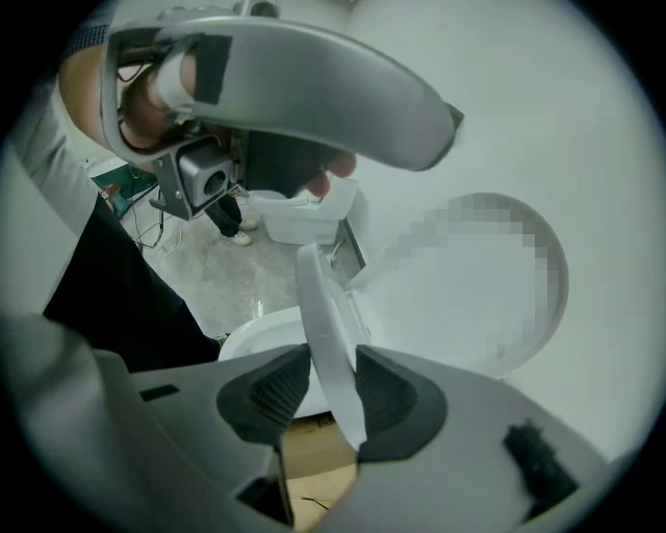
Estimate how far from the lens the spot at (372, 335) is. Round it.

47 cm

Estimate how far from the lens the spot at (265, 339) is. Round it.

53 cm

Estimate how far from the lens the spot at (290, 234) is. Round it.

118 cm

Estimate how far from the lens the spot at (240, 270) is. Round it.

100 cm

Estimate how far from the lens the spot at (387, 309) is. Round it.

45 cm

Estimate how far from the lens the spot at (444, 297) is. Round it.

30 cm

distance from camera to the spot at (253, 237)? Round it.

119 cm

